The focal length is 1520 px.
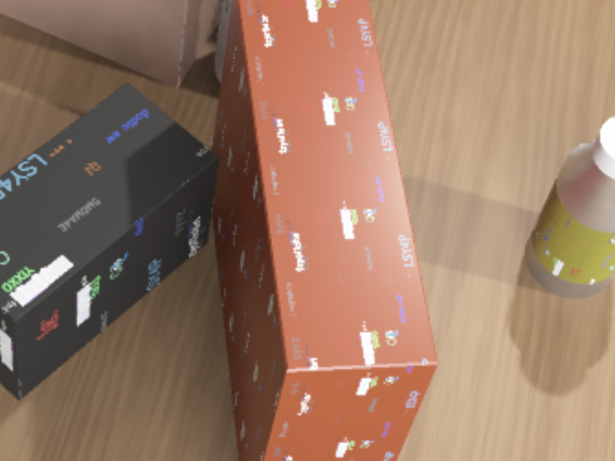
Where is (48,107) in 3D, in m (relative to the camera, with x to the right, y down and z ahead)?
(-0.140, -0.066, 0.829)

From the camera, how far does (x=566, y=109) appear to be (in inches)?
34.54

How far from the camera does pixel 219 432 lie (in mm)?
735

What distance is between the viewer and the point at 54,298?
0.684 metres

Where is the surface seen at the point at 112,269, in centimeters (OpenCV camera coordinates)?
(-9.1, 1.8, 71.6)

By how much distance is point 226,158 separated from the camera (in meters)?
0.736

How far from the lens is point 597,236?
0.756 metres

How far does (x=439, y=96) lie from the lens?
0.870 metres

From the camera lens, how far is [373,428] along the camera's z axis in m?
0.634

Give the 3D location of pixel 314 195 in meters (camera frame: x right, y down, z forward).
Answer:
(0.003, -0.014, 0.628)

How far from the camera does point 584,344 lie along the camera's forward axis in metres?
0.791

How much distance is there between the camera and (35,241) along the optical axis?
0.690 meters
